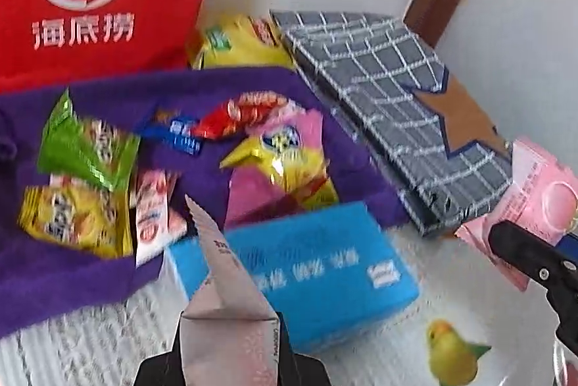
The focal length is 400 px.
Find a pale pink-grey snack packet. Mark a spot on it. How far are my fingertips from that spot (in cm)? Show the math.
Where the fingertips would meet: at (229, 326), depth ≈ 13.1 cm
Pale pink-grey snack packet: at (231, 357), depth ≈ 8.3 cm
Forward = object depth - fingertip depth = 8.3 - 13.1 = -4.8 cm
Right of the fingertips ≈ 0.0 cm
Down from the fingertips ≈ -0.6 cm
Straight-line distance = √(forward² + right² + down²) = √((-4.8)² + 0.0² + (-0.6)²) = 4.8 cm
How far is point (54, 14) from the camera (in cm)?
29.7
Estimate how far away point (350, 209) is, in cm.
28.6
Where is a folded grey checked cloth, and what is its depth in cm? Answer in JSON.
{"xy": [395, 100], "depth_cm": 47.2}
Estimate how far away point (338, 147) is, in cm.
37.3
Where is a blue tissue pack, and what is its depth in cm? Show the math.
Position in the image: (303, 271)
Edges: (294, 215), (362, 328)
Size in pixels = √((362 - 294)² + (328 - 215)²) = 132 px
True size ≈ 8.6 cm
Depth = focal length · true size / size in pixels = 400 · 8.6 / 132 = 26.1 cm
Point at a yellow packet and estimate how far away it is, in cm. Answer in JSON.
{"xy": [237, 41], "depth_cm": 44.2}
